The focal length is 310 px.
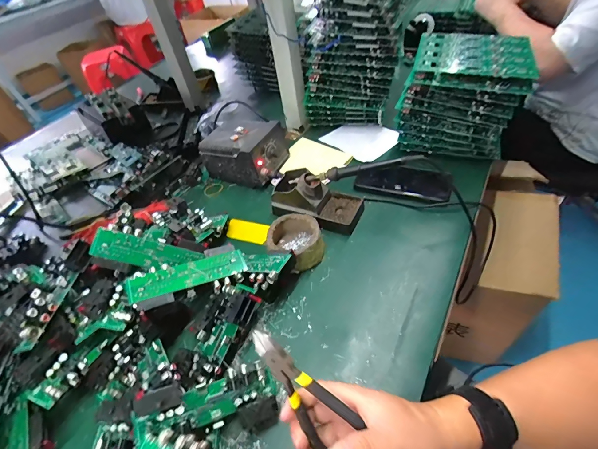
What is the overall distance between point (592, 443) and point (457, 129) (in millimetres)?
452

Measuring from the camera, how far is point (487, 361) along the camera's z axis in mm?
940

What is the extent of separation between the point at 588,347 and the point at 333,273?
0.948ft

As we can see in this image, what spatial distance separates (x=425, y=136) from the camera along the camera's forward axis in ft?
1.924

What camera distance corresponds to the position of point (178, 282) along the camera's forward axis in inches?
15.56

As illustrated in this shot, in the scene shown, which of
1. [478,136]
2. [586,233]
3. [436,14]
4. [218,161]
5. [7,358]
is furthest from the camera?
[586,233]

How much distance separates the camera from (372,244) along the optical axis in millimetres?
501

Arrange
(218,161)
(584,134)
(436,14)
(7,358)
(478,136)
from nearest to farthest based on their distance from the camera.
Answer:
(7,358) → (478,136) → (218,161) → (584,134) → (436,14)

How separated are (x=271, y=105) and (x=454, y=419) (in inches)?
34.78

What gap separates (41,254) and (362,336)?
60.3 centimetres

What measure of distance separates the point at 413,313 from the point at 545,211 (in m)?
0.534

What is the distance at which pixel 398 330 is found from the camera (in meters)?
0.395

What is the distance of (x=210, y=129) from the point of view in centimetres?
75.1

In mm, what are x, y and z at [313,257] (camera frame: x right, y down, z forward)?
(22, 49, 466)

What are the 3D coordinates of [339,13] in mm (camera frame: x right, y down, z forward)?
(75, -387, 575)

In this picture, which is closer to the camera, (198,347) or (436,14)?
(198,347)

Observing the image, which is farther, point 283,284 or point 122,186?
point 122,186

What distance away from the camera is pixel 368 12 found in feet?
1.817

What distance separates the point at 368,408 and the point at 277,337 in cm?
17.1

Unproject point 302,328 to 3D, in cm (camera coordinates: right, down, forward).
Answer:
(0.5, 13.8, 41.6)

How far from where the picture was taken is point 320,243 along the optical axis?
1.526 ft

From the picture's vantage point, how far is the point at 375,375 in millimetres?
362

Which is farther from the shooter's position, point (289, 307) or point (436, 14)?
point (436, 14)
